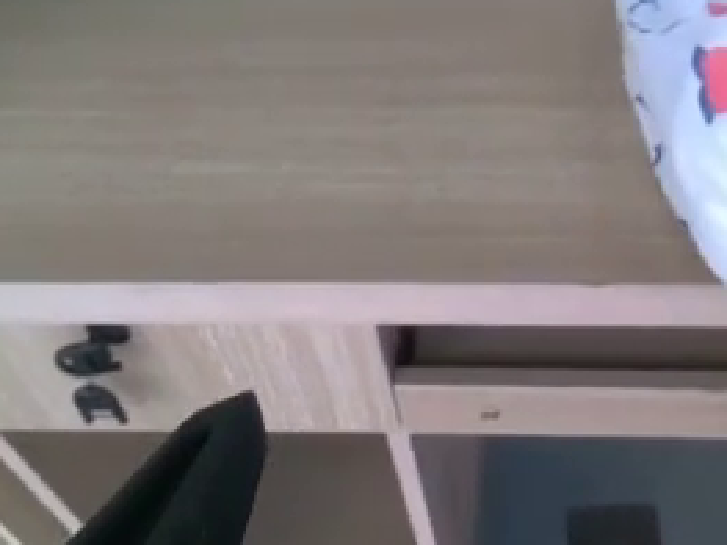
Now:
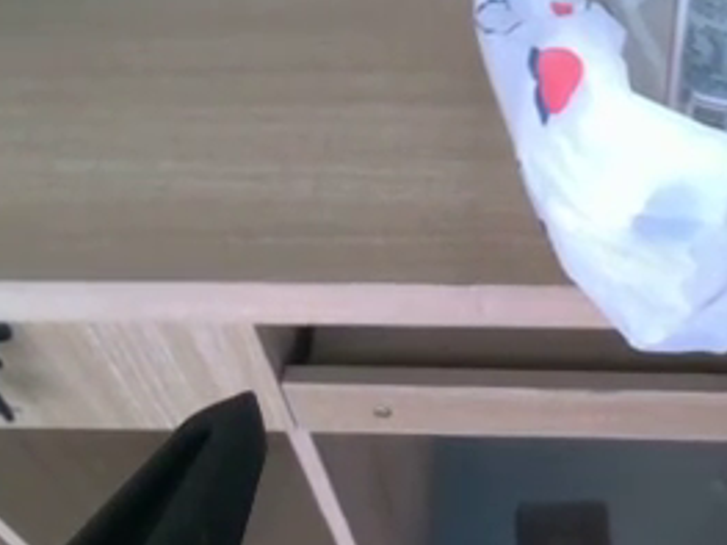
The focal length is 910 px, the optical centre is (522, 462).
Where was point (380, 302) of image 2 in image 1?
[513, 303]
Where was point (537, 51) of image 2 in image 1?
[702, 50]
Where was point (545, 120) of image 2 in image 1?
[711, 119]
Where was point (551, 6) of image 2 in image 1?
[706, 6]
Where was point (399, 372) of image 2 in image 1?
[510, 373]
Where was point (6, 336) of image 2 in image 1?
[124, 338]
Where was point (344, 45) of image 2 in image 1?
[451, 46]
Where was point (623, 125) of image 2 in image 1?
out of view
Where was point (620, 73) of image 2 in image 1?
out of view
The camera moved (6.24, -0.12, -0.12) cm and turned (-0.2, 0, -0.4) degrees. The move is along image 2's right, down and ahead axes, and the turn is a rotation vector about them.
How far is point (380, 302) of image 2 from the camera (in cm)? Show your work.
Same point in image 1: (513, 303)
Lens distortion: small
Without the rotation = (513, 303) rotated by (0.2, 0, 0.4) degrees = (514, 300)
Shift in x = 514 - 380 = 134 px
Pixels from centre = 514 - 522 = -8 px
Depth = (focal length · move right - pixels from centre · move ahead) / shift = (910 · 6.24 - (-8) · (-0.12)) / 134 = (5678.4 - 0.96) / 134 = 5677.44 / 134 = 42.4 cm
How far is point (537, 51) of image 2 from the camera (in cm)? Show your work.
Same point in image 1: (702, 50)
Lens distortion: small
Without the rotation = (702, 50) rotated by (0.2, 0, 0.4) degrees = (705, 47)
Shift in x = 705 - 537 = 168 px
Pixels from centre = 705 - 522 = 183 px
Depth = (focal length · move right - pixels from centre · move ahead) / shift = (910 · 6.24 - 183 · (-0.12)) / 168 = (5678.4 - (-21.96)) / 168 = 5700.36 / 168 = 33.9 cm
